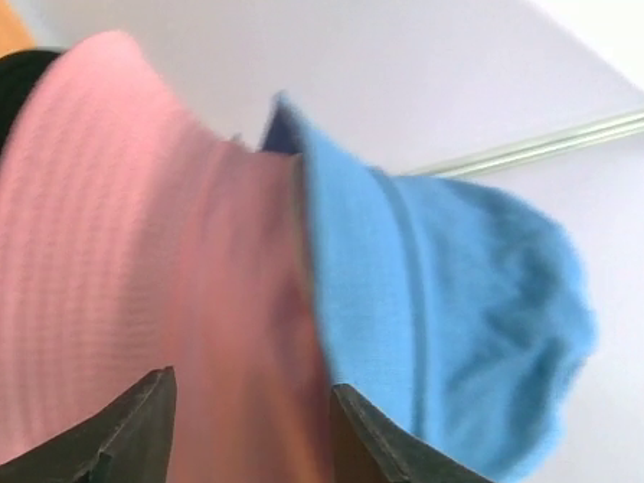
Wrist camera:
Would moving the gripper right in the camera's view bring it closer to the blue hat at 454,317? -> Yes.
If you trim the photo inward from its left edge, which gets cut off first, the blue hat at 454,317 or the pink hat at 140,250? -> The pink hat.
